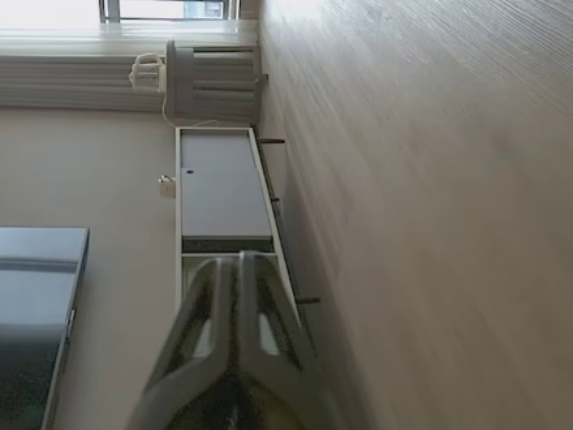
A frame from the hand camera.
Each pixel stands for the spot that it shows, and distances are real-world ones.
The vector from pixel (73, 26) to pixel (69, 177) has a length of 114 cm.
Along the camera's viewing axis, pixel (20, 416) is 184 cm out.
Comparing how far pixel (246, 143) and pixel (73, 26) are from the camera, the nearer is pixel (246, 143).
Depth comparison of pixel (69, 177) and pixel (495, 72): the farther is pixel (69, 177).
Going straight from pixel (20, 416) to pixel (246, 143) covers 136 cm.
